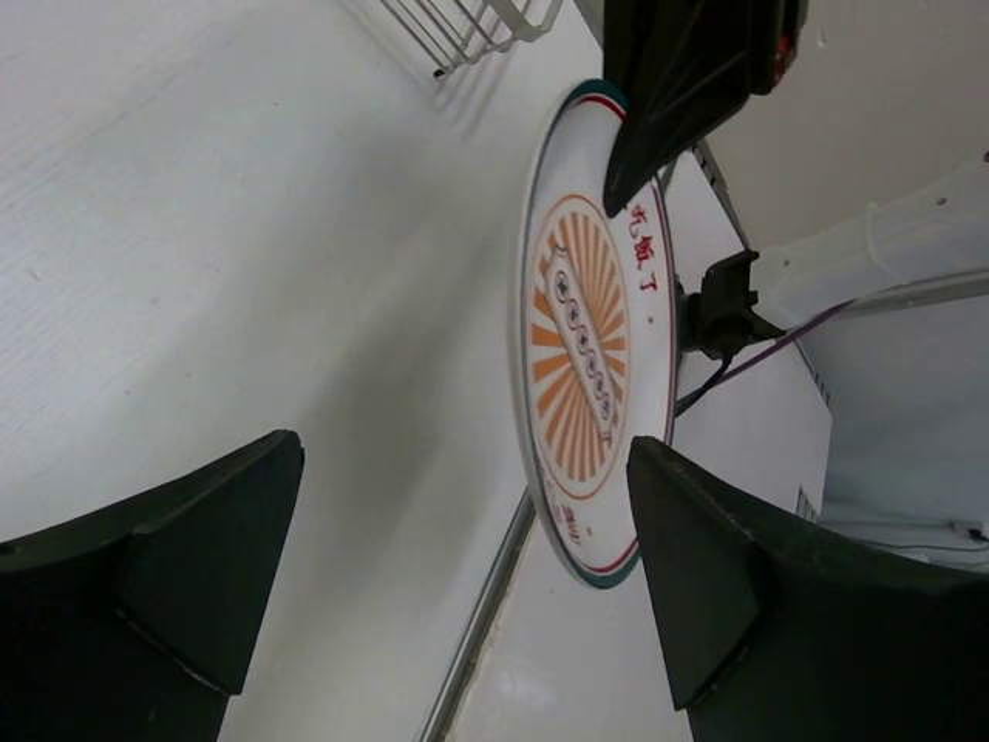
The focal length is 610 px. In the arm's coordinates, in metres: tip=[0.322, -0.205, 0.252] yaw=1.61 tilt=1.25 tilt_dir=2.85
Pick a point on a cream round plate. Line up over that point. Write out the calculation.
Cream round plate: pixel (592, 292)
Where the gripper would land: (159, 481)
Error right in the picture ≈ 0.084 m
Error up in the picture ≈ 0.067 m
Picture right, in the arm's axes = (cos(yaw), sin(yaw)) = (cos(1.61), sin(1.61)) = (-0.039, 0.999)
Picture up, in the arm's axes = (-sin(yaw), cos(yaw)) = (-0.999, -0.039)
Move = error right × picture right + error up × picture up = 0.084 × (-0.039, 0.999) + 0.067 × (-0.999, -0.039) = (-0.070, 0.081) m
Target = tip + move = (0.322, -0.205) + (-0.070, 0.081) = (0.252, -0.124) m
Distance to move = √((-0.070)² + 0.081²) = 0.107 m
Lined up already (within 0.02 m)? 0.107 ≥ 0.02, so no
